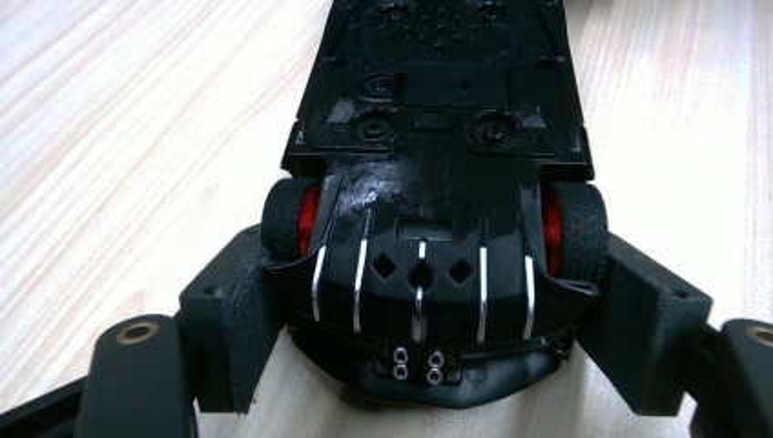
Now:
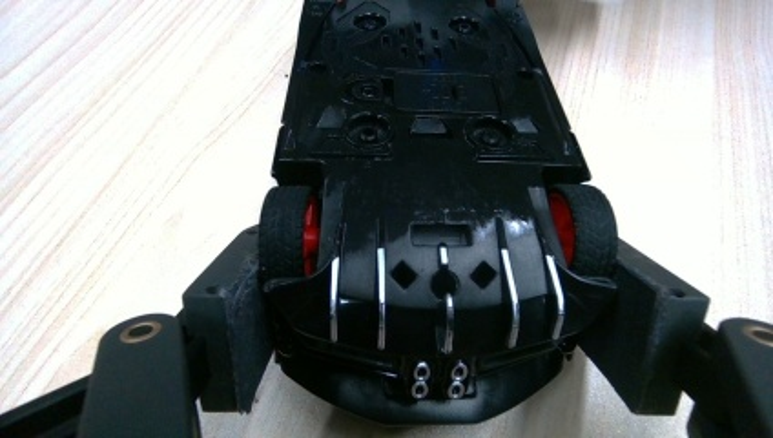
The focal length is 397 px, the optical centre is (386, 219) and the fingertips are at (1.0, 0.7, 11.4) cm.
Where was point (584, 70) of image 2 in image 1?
[619, 63]
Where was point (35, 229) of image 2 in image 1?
[76, 194]
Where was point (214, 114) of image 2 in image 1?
[250, 91]
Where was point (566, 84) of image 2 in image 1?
[600, 77]
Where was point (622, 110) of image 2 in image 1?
[656, 104]
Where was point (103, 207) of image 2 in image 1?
[142, 175]
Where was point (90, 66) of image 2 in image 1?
[130, 41]
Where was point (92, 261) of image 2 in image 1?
[130, 227]
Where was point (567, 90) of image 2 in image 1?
[601, 82]
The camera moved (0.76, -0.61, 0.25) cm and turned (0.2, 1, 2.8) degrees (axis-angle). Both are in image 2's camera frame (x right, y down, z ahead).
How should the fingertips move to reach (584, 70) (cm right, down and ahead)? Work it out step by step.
Same point in image 1: (619, 63)
Lens distortion: small
Corrected for the turn = (619, 63) rotated by (-0.2, -1, -2.8) degrees = (602, 55)
Disparity in x = 602 − 584 = 18 px
Pixels from centre = 602 − 386 = 216 px
Depth = (focal length × move right − pixels from centre × move ahead) / disparity = (397 × 0.76 − 216 × 0.25) / 18 = (301.72 − 54) / 18 = 247.72 / 18 = 13.8 cm
Right of the camera = (x − centre x) × depth / focal length = (584 − 386) × 13.8 / 397 = 6.9 cm
Down from the camera = (y − centre y) × depth / focal length = (70 − 219) × 13.8 / 397 = -5.2 cm
From the fingertips = (right, down, depth) − fingertips = (6.9, -5.2, 13.8) − (1.0, 0.7, 11.4) = (5.9, -5.9, 2.4) cm
If I closed now, would that point be between the fingertips? no
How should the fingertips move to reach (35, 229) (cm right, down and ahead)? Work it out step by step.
Same point in image 1: (76, 194)
Lens distortion: small
Corrected for the turn = (76, 194) rotated by (-0.2, -1, -2.8) degrees = (64, 211)
Disparity in x = 64 − 35 = 29 px
Pixels from centre = 64 − 386 = -322 px
Depth = (focal length × move right − pixels from centre × move ahead) / disparity = (397 × 0.76 − (-322) × 0.25) / 29 = (301.72 − (-80.5)) / 29 = 382.22 / 29 = 13.2 cm
Right of the camera = (x − centre x) × depth / focal length = (35 − 386) × 13.2 / 397 = -11.7 cm
Down from the camera = (y − centre y) × depth / focal length = (229 − 219) × 13.2 / 397 = 0.3 cm
From the fingertips = (right, down, depth) − fingertips = (-11.7, 0.3, 13.2) − (1.0, 0.7, 11.4) = (-12.7, -0.4, 1.8) cm
If I closed now, would that point be between the fingertips? no
